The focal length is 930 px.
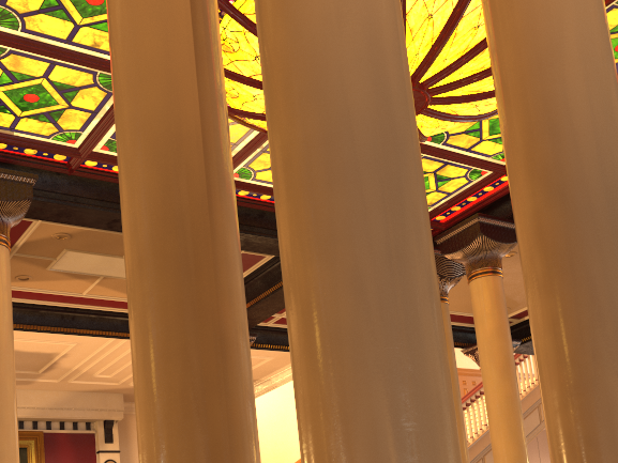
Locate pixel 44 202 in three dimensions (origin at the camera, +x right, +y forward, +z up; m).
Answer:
(-2.26, 8.33, 0.22)

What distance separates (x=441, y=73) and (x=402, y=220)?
472cm

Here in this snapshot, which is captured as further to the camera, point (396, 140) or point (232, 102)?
point (232, 102)

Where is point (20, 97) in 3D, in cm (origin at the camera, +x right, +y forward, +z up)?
(-214, 740, 95)

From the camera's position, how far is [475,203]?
32.9 ft

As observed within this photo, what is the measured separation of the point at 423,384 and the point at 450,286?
855 centimetres

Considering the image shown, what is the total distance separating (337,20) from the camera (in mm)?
2207

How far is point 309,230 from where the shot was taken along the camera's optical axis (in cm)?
205

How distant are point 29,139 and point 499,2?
5.76 meters

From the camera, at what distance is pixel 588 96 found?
8.78 feet

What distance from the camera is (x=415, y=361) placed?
6.30ft

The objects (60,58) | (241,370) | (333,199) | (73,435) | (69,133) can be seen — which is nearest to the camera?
(333,199)

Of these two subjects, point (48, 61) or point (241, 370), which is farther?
point (48, 61)

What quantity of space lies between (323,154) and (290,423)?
16.9m

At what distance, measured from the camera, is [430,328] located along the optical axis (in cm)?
198

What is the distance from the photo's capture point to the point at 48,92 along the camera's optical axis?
737cm

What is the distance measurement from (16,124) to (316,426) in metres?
6.35

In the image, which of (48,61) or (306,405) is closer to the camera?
(306,405)

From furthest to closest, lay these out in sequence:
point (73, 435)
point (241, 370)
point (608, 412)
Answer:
point (73, 435)
point (241, 370)
point (608, 412)

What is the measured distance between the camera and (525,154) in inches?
106

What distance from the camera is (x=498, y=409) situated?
356 inches

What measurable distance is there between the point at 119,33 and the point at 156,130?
38 centimetres

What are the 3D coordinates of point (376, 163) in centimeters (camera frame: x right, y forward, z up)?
(14, 208, 14)
